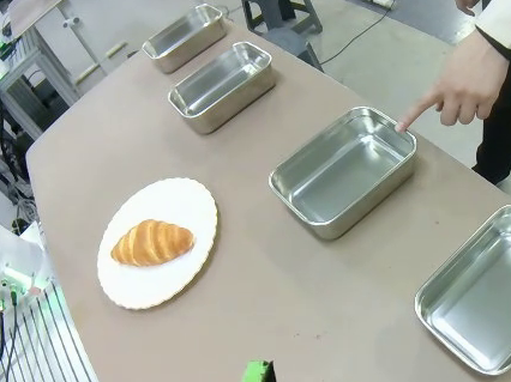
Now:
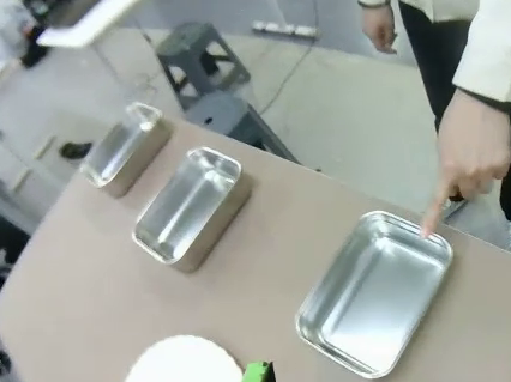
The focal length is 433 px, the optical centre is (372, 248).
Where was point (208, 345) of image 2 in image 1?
[198, 187]
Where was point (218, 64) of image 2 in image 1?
[296, 11]
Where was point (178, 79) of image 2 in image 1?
[254, 15]
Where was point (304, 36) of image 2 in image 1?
[380, 5]
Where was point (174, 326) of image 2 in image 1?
[177, 172]
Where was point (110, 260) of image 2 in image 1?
[144, 118]
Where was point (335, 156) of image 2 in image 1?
hidden
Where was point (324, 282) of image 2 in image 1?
[301, 151]
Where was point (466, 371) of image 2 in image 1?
[401, 253]
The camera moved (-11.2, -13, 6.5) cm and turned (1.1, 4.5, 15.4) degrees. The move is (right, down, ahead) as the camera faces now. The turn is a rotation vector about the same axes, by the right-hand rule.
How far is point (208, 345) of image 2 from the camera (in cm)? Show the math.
In image 1: (198, 187)
Lens distortion: too large to triangulate
Estimated depth ≈ 54.2 cm
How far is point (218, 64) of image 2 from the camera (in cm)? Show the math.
In image 1: (296, 11)
Lens distortion: too large to triangulate
Estimated depth ≈ 229.3 cm
